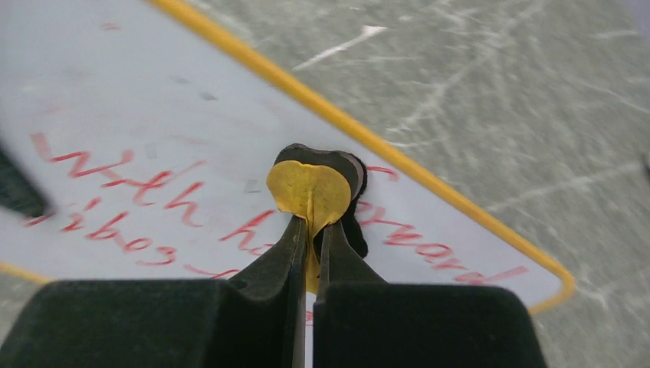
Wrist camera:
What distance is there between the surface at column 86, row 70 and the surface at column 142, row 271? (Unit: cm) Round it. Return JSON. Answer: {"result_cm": 12}
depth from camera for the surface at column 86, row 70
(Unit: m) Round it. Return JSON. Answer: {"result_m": 0.12}
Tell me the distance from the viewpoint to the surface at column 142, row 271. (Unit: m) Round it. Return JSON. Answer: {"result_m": 0.20}
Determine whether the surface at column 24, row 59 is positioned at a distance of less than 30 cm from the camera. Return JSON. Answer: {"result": true}
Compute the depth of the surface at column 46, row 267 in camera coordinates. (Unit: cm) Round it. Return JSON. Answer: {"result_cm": 20}
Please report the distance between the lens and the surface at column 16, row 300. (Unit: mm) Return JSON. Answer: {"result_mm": 259}
